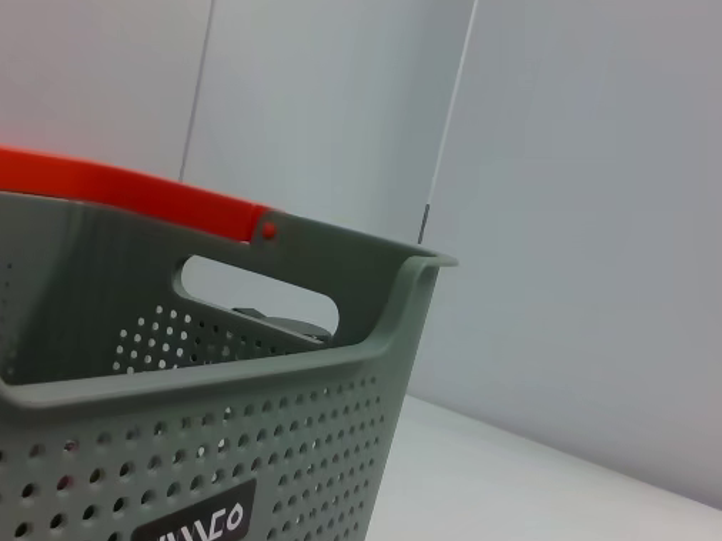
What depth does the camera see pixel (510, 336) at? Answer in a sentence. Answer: The range from the camera to pixel (510, 336) is 889 millimetres.
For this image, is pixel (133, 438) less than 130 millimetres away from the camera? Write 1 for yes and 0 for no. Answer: 0
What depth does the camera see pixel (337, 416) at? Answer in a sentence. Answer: In camera coordinates, pixel (337, 416) has a depth of 332 millimetres.
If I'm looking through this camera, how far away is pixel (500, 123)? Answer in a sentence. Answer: In camera coordinates, pixel (500, 123) has a depth of 888 millimetres.
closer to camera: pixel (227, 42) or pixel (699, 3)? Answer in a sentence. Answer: Of pixel (227, 42) and pixel (699, 3), the camera is closer to pixel (227, 42).
